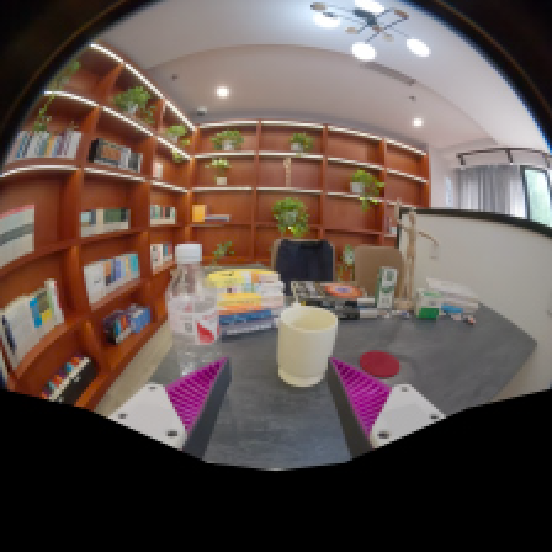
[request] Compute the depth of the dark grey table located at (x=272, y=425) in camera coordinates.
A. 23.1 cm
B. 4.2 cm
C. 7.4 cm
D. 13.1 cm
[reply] A. 23.1 cm
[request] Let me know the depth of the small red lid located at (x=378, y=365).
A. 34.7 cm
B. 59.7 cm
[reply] A. 34.7 cm
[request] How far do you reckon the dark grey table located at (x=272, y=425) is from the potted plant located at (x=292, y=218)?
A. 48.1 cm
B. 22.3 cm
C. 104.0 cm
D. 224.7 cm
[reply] D. 224.7 cm
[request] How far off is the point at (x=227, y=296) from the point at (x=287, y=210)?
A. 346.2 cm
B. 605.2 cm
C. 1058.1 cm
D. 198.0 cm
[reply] D. 198.0 cm
